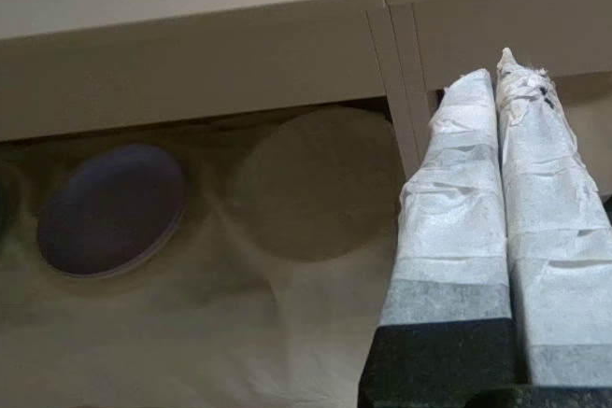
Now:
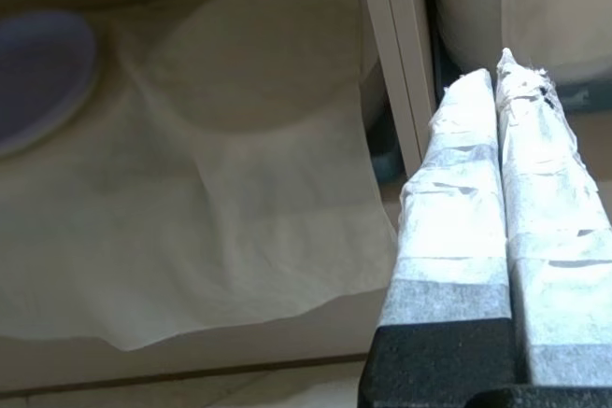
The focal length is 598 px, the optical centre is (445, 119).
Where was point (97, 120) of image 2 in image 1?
[188, 243]
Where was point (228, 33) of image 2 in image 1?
[286, 165]
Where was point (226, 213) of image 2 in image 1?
[292, 320]
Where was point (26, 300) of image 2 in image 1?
[135, 384]
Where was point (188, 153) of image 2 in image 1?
[262, 273]
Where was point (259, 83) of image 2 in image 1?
[315, 214]
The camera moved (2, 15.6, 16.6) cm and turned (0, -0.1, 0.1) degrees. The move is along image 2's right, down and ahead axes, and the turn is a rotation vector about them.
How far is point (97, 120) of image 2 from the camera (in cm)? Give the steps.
Match in image 1: (188, 243)
Lens distortion: small
Without the rotation = (188, 243) rotated by (0, 0.1, -0.1) degrees = (189, 243)
Disparity in y = 243 - 120 = 123 px
Pixels from centre = 243 - 119 = 124 px
Depth = (focal length * move down - pixels from centre * move ahead) / disparity = (598 * 15.6 - 124 * 16.6) / 123 = (9328.8 - 2058.4) / 123 = 7270.4 / 123 = 59.1 cm
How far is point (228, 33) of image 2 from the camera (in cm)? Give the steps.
Match in image 1: (286, 165)
Lens distortion: small
Without the rotation = (286, 165) rotated by (0, 0.1, -0.1) degrees = (287, 165)
Disparity in y = 165 - 33 = 132 px
Pixels from centre = 165 - 119 = 46 px
Depth = (focal length * move down - pixels from centre * move ahead) / disparity = (598 * 15.6 - 46 * 16.6) / 132 = (9328.8 - 763.6) / 132 = 8565.2 / 132 = 64.9 cm
